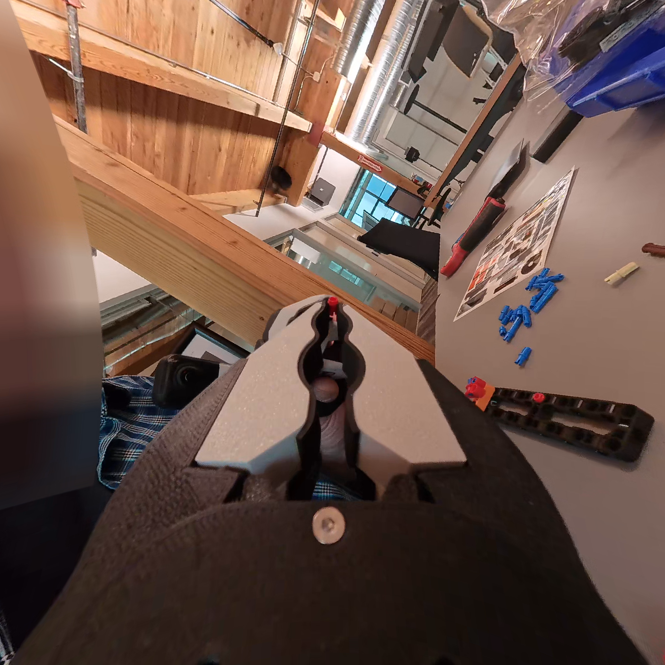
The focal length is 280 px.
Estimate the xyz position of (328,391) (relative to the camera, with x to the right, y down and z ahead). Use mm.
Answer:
(-3, 45, 211)

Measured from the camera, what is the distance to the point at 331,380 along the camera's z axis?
0.697ft

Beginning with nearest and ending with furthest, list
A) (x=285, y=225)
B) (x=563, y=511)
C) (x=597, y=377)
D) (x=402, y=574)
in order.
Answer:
(x=402, y=574) < (x=563, y=511) < (x=597, y=377) < (x=285, y=225)

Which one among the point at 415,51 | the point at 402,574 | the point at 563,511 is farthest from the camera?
the point at 415,51

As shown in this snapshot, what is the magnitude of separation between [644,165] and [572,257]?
7.8 cm

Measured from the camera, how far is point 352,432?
71 mm

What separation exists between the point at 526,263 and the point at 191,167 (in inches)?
159.54

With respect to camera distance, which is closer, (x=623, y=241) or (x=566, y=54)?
(x=623, y=241)

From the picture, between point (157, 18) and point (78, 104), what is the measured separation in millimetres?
1319

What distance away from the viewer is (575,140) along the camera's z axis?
0.368 m

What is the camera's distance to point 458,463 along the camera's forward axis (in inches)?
2.51

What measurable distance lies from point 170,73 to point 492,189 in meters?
2.824

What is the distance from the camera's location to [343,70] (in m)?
3.669

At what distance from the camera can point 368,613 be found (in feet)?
0.132

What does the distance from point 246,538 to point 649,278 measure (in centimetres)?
23.1

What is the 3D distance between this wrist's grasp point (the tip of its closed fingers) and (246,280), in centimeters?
47.3

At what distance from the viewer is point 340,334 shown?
5.07 inches

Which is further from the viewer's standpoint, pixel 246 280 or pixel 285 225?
pixel 285 225

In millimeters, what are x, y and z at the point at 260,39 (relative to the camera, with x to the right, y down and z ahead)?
(-816, -3344, 3182)

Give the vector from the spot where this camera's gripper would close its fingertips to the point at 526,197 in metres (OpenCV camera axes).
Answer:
(0.289, -0.187, 0.264)

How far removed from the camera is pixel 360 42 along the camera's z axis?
3.528 metres

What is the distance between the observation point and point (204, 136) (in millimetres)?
3244

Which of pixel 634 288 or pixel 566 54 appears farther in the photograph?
pixel 566 54

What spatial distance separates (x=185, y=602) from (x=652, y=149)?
36.9 centimetres

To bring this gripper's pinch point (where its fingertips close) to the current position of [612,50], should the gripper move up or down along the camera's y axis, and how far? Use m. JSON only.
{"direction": "up", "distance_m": 0.198}

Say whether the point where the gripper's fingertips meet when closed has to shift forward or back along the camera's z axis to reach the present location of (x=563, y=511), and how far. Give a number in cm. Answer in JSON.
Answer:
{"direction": "back", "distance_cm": 2.2}

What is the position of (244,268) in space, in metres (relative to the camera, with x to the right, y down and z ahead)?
(-0.185, -0.133, 0.582)
